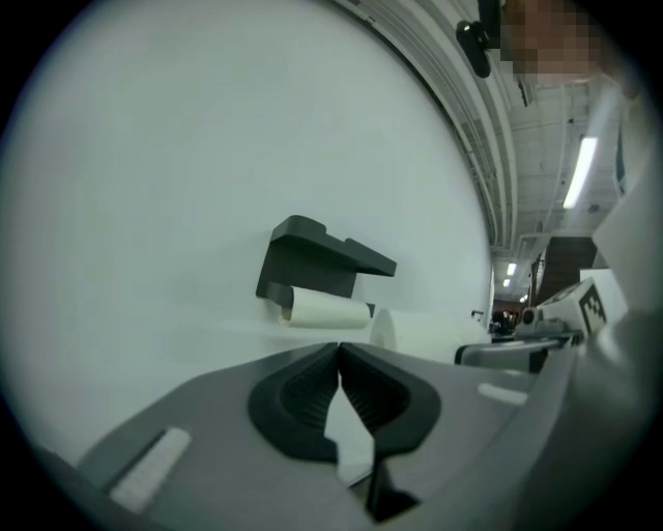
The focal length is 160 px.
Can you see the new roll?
yes

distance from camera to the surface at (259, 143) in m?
0.194

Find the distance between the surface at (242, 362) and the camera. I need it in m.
0.187

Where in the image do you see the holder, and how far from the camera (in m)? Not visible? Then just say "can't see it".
(316, 259), 0.252 meters

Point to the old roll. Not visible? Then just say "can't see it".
(326, 308)

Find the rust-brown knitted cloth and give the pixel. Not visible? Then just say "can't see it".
can't see it

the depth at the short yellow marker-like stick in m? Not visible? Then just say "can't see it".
can't see it

